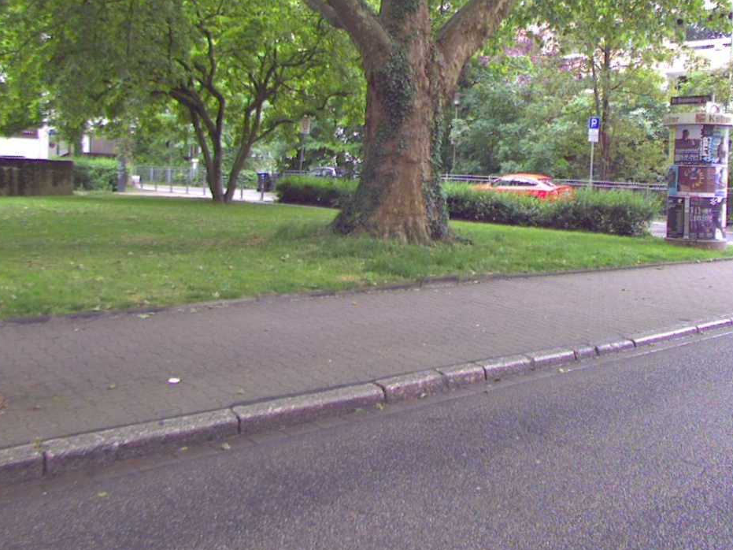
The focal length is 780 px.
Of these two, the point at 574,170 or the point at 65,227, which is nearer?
the point at 65,227

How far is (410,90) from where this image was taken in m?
11.9

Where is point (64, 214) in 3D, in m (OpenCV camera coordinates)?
(-6.48, -1.26, 16.83)

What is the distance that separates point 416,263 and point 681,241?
8.31 metres

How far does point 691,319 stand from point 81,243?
8.68 metres

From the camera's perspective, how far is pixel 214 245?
38.8 feet

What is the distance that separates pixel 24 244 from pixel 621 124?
24924 millimetres

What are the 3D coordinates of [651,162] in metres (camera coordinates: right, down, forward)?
(11.93, -4.51, 32.20)

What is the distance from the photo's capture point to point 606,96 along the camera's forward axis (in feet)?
104

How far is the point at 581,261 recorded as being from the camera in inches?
484

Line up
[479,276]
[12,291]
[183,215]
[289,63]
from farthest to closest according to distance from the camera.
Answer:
1. [289,63]
2. [183,215]
3. [479,276]
4. [12,291]

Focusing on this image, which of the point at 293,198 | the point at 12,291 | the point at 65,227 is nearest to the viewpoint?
the point at 12,291

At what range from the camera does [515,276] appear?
36.1 ft

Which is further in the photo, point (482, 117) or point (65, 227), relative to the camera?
point (482, 117)

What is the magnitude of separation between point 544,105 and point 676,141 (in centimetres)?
2026

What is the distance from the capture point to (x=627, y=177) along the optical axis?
3041 cm

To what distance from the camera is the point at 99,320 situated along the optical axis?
7258 millimetres

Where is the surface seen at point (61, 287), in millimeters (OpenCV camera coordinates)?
(-3057, 104, 7967)

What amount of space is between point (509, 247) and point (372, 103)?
3.11m

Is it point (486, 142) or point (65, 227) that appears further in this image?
point (486, 142)

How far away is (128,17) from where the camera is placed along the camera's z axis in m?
17.7

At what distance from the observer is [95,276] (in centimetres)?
855

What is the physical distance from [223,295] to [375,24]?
202 inches
